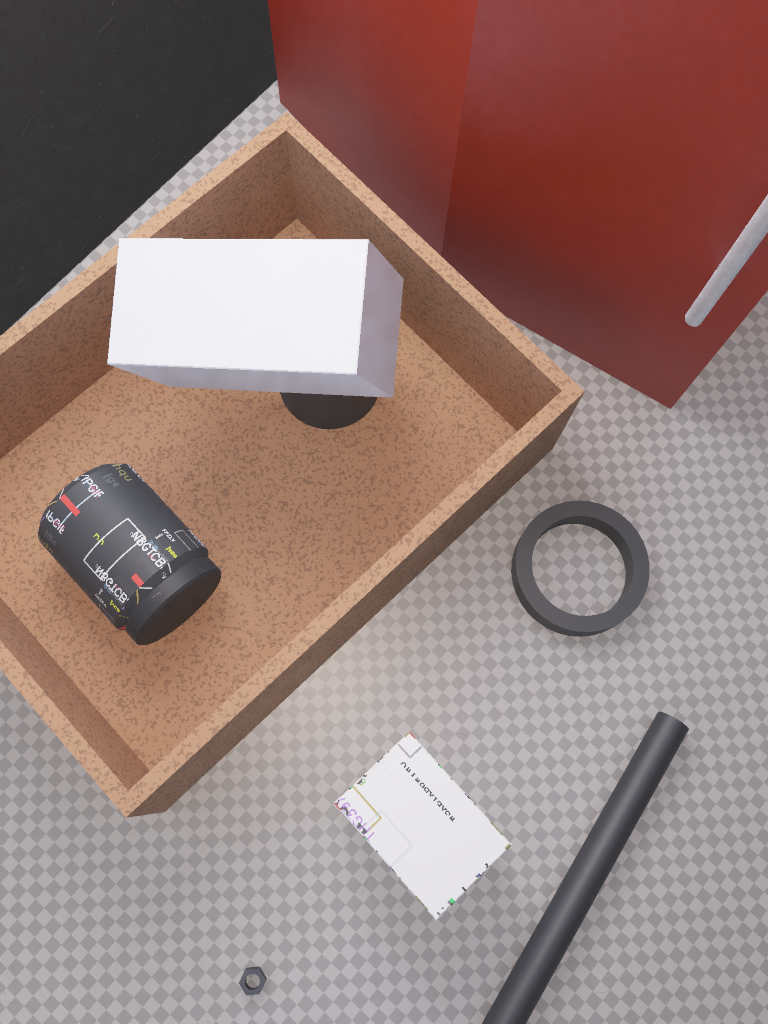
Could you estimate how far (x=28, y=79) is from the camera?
3.208 ft

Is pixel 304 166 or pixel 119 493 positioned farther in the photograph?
pixel 304 166

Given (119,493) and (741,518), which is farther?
(741,518)

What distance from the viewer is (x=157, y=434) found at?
0.779 metres

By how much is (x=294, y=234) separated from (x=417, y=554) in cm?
32.2

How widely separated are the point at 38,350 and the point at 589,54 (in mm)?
414

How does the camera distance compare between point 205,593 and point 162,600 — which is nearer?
point 162,600

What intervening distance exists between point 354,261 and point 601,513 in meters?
0.287

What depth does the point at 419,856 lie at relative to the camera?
616 millimetres

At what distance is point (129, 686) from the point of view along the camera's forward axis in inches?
28.62

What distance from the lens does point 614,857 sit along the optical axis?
683 mm

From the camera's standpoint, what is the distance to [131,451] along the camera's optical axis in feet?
2.542

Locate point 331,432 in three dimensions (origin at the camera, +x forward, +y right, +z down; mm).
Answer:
(782, -41, -63)

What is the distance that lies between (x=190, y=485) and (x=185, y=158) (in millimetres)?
688

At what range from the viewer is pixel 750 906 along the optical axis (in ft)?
2.289

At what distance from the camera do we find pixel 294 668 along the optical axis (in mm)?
642

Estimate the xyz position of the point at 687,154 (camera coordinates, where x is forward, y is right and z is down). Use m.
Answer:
(0.541, 0.166, -0.195)
